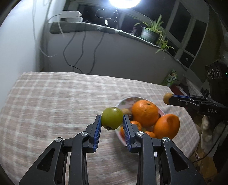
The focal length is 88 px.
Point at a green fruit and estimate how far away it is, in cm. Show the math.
Location: (112, 118)
Edges: (101, 118), (122, 118)
Size in the image = 122 - 101 = 21 px
Physical size ≈ 2.9 cm
Depth = focal length · physical size / size in the image = 88 · 2.9 / 21 = 12.2 cm
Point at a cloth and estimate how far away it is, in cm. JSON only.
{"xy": [54, 99], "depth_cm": 20.0}
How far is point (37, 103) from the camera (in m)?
0.17
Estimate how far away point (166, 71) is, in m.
0.81
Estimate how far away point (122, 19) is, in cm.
93.7
